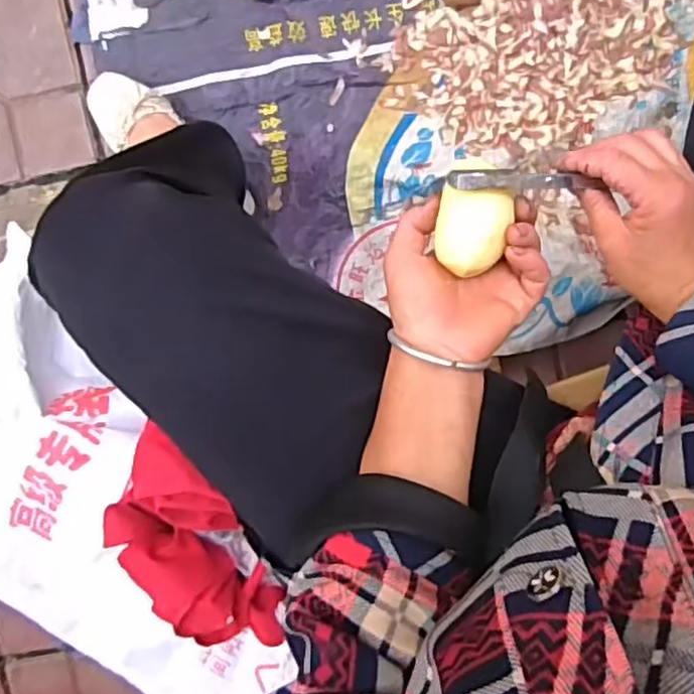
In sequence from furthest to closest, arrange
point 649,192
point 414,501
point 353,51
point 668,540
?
point 353,51
point 414,501
point 649,192
point 668,540

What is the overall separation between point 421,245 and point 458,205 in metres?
0.037

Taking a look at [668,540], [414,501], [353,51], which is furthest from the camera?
[353,51]

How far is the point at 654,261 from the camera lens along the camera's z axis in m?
0.388

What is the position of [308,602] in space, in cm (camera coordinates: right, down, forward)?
(-1.7, 14.1, 40.2)

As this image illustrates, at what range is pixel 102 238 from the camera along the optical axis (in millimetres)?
411

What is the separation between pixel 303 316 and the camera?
427 mm

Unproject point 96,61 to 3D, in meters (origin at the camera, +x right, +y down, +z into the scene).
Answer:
(-0.298, -0.352, 0.849)

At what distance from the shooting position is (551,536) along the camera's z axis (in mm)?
267

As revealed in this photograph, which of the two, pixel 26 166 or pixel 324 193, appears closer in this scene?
pixel 324 193

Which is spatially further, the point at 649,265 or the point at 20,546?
the point at 20,546

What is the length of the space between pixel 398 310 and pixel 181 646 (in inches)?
25.63

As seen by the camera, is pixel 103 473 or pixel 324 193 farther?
pixel 103 473

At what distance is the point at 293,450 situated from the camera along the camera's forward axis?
0.431m

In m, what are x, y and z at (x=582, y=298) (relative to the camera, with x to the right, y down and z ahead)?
(0.258, -0.053, 0.693)

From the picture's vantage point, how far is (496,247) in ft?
1.363

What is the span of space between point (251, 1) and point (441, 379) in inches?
23.56

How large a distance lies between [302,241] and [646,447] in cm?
52.5

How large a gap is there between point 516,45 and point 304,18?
0.253 metres

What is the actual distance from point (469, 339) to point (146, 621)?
26.96 inches

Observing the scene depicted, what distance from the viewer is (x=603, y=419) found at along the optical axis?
40.2cm

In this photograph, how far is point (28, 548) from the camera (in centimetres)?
96.1

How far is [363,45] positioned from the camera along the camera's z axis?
769 mm
